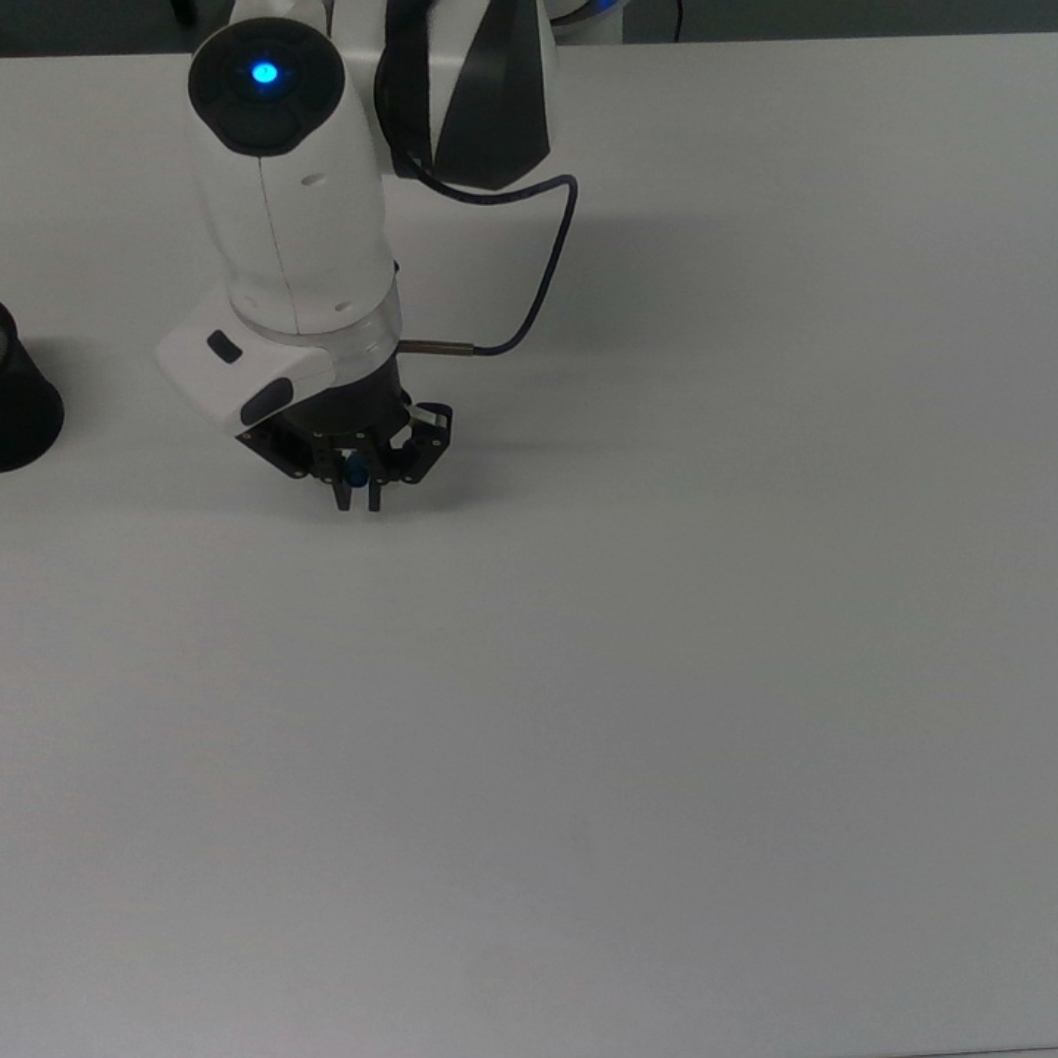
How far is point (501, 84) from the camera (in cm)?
64.8
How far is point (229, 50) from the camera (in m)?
0.580
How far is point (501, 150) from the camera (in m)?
0.665
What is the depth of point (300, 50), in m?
0.582
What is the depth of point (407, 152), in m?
0.670
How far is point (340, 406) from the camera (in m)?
0.734
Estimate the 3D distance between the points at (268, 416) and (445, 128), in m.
0.175
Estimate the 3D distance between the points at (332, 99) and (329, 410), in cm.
20.5
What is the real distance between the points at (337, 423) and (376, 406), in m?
0.025
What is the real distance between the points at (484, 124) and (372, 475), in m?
0.266
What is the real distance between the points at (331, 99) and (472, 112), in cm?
9.3
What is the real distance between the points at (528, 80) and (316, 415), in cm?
22.2
